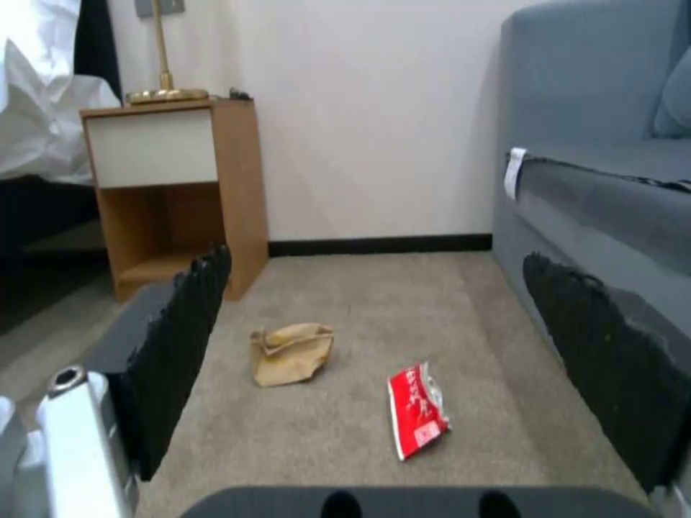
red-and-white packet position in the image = (418,411)
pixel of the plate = not found
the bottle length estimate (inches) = not in the image
